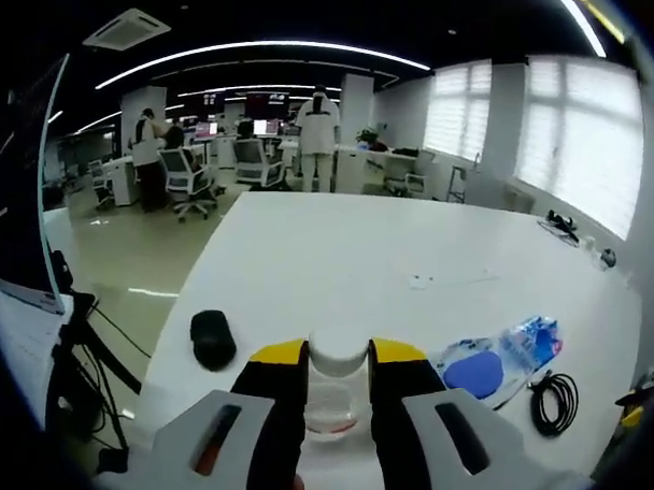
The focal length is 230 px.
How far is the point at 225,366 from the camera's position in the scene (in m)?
0.248

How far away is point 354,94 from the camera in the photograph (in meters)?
5.018

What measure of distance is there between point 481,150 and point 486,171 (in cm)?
38.7

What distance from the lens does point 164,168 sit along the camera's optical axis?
209.9cm

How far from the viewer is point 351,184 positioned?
3.104 m

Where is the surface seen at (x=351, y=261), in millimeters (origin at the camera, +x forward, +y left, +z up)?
(498, -53, -37)

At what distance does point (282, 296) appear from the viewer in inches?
15.22

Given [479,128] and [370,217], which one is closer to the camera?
[370,217]

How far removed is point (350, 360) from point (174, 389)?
10.52 inches

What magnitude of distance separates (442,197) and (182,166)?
11.691 feet

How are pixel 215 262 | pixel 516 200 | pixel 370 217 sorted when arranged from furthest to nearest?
pixel 516 200 > pixel 370 217 > pixel 215 262

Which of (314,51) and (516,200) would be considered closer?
(516,200)

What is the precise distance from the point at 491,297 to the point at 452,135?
158.79 inches

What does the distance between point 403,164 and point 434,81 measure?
246.8 cm

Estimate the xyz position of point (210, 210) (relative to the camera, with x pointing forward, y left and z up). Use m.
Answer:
(2.684, 1.535, 0.449)

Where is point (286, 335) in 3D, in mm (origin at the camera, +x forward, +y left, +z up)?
(310, 60, -132)

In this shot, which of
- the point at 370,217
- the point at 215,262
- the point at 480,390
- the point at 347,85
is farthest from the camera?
the point at 347,85

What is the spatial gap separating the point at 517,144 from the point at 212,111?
4104 millimetres

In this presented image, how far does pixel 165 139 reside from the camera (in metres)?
1.763

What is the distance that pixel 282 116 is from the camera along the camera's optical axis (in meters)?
2.788

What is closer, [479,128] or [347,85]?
[479,128]

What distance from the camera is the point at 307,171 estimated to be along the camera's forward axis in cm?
266.4

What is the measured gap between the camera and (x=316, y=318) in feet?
1.138
